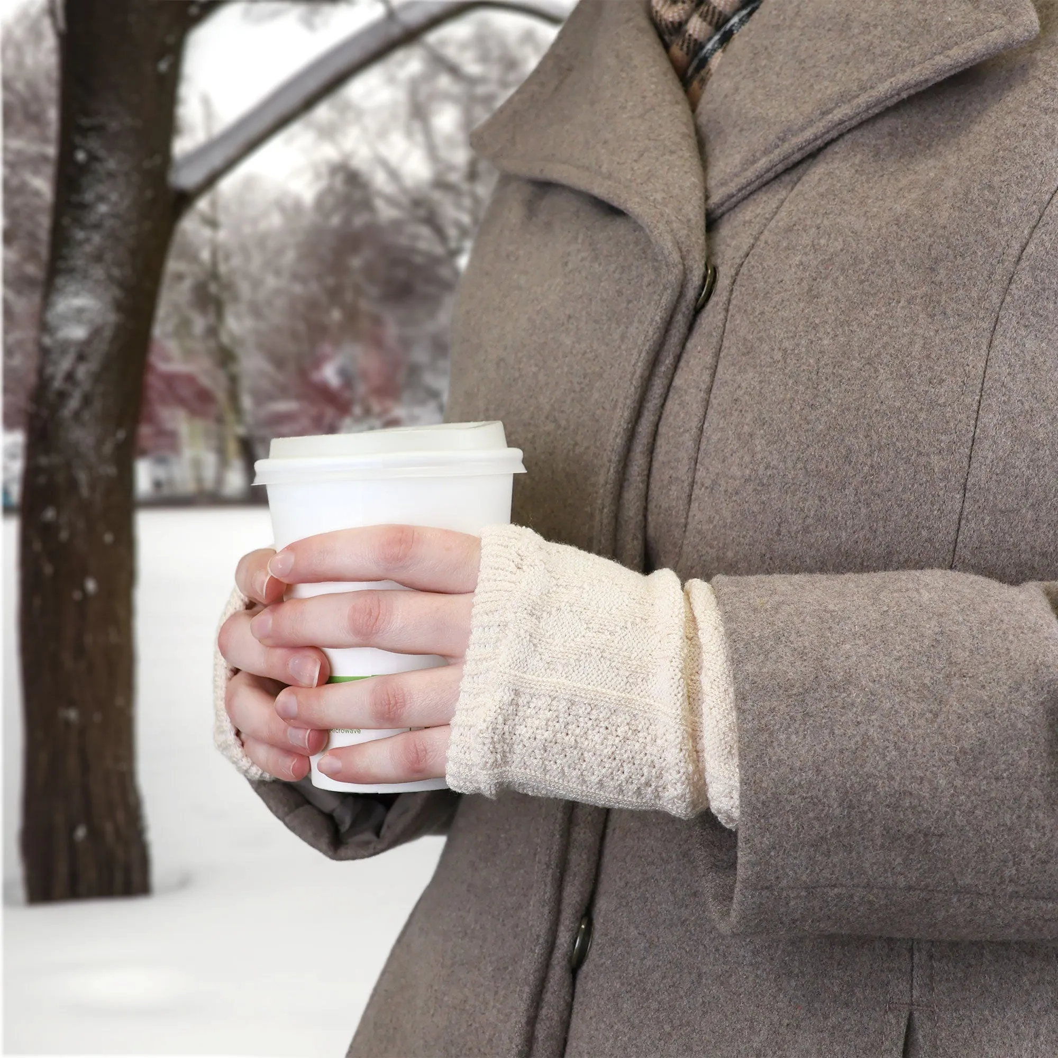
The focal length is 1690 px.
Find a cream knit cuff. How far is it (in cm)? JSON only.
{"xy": [593, 684], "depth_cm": 53.9}
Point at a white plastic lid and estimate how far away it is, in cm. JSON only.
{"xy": [391, 454], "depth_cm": 57.7}
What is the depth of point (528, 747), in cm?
54.0
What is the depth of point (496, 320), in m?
0.745
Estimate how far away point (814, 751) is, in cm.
52.9
